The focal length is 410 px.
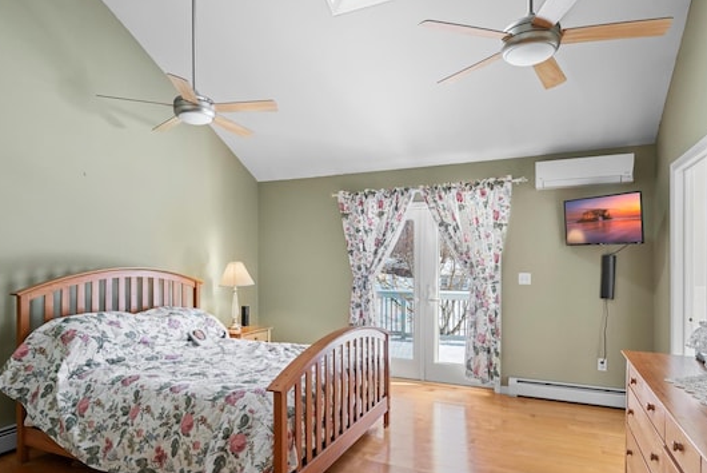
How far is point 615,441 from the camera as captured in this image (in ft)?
9.73

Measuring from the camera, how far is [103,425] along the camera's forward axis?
2322 millimetres

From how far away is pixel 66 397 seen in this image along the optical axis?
244 centimetres

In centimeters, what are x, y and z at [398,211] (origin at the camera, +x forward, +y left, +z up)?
(455, -50, 27)

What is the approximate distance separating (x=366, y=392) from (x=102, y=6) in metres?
3.79

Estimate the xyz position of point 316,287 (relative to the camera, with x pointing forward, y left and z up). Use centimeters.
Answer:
(503, 44, -63)

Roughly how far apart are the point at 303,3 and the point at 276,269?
3.10 metres

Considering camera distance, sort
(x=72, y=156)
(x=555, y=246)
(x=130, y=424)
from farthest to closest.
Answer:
1. (x=555, y=246)
2. (x=72, y=156)
3. (x=130, y=424)

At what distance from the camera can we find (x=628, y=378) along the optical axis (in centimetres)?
209

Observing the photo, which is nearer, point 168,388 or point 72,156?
point 168,388

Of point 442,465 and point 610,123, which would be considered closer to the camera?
point 442,465

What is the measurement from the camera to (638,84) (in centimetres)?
323

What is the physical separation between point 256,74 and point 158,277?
205 centimetres

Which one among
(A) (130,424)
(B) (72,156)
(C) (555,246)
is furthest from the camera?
(C) (555,246)

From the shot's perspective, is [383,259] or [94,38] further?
[383,259]

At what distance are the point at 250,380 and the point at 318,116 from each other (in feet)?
8.88

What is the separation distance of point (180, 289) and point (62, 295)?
1.08 m

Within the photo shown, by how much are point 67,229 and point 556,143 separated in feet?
14.1

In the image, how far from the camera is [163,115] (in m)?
4.03

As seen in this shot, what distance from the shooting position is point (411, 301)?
463 cm

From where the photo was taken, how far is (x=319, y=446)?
7.53ft

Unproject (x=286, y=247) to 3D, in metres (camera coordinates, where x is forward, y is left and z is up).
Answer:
(5.22, 0.85, -0.15)

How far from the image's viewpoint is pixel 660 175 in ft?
11.4
